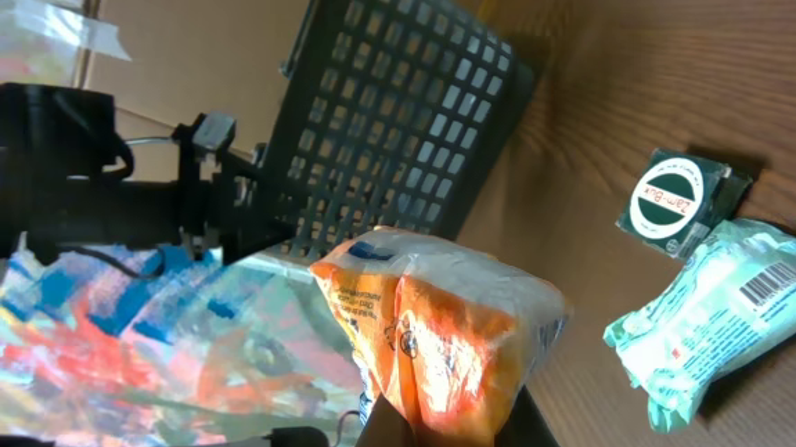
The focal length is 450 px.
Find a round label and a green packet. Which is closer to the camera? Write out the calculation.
Round label: pixel (669, 193), depth ≈ 29.2 cm
Green packet: pixel (755, 288), depth ≈ 22.1 cm
Compare the depths: 22.1 < 29.2
Closer to the camera: green packet
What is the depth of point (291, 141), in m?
0.492
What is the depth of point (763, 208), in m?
0.258
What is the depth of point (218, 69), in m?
0.794
